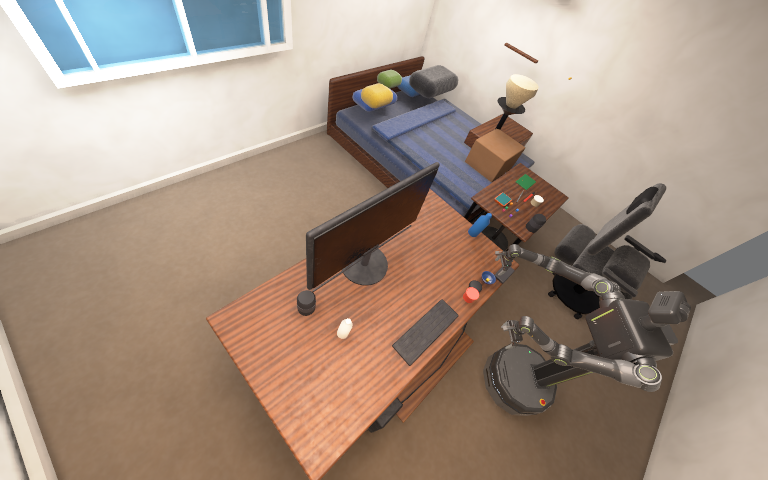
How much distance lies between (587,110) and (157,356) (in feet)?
15.57

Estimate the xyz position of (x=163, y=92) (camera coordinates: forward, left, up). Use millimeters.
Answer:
(2620, 1912, 1279)

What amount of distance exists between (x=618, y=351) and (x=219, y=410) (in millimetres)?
2484

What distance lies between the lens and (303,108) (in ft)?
12.38

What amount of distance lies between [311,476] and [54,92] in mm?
3048

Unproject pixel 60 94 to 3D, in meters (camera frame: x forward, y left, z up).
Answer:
(2.187, 2.342, 1.053)

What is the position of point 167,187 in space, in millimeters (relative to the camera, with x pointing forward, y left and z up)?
(3089, 2214, 537)

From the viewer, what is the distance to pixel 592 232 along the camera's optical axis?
3656 mm

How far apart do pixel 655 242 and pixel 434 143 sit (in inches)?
112.12

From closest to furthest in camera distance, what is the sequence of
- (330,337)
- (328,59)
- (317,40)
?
(330,337), (317,40), (328,59)

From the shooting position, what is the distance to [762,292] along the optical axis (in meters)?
2.92

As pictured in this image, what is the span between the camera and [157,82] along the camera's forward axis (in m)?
2.54

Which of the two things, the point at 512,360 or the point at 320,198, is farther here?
the point at 320,198

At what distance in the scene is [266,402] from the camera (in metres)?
1.56

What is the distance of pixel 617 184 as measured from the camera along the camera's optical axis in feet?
11.65

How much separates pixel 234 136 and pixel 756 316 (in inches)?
213.95

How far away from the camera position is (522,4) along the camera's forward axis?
3.38 m

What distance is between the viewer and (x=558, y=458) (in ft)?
7.70

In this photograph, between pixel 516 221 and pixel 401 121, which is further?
pixel 401 121

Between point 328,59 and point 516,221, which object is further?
point 328,59

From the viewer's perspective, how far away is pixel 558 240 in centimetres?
377.2

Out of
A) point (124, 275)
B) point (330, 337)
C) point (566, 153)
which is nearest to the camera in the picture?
point (330, 337)

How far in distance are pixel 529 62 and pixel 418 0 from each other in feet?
5.32
